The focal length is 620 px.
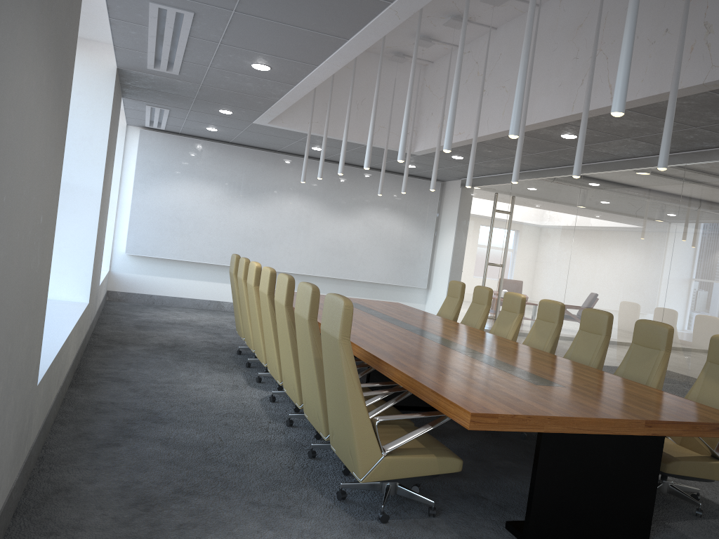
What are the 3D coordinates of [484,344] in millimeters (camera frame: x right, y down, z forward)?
(1318, 786, 6546)

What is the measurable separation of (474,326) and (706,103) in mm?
4175

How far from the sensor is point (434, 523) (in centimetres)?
410

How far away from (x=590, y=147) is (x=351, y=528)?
6.52 m

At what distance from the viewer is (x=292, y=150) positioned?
12.8 metres

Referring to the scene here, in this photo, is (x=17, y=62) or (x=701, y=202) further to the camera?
(x=701, y=202)

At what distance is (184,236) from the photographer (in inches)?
496

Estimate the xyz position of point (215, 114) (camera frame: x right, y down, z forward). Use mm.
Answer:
(-2274, -2451, 9813)

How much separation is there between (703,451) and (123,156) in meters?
11.0

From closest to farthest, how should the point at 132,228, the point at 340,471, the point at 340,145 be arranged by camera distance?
the point at 340,471
the point at 340,145
the point at 132,228

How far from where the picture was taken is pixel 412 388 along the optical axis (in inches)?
167

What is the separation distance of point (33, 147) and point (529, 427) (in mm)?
2990

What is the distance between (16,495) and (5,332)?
4.46ft

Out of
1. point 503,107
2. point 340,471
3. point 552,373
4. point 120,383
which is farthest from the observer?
point 503,107

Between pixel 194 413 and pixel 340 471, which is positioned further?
pixel 194 413

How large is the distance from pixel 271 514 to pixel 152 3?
4079 mm

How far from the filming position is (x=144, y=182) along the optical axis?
1227 centimetres

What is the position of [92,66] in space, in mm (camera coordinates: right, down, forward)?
(-3204, -2438, 7468)

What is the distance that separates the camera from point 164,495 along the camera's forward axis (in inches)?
156

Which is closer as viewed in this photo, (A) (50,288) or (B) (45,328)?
(B) (45,328)

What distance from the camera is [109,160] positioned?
27.5 feet

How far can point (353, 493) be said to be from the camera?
14.5 ft

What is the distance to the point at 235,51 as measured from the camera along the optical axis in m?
6.22
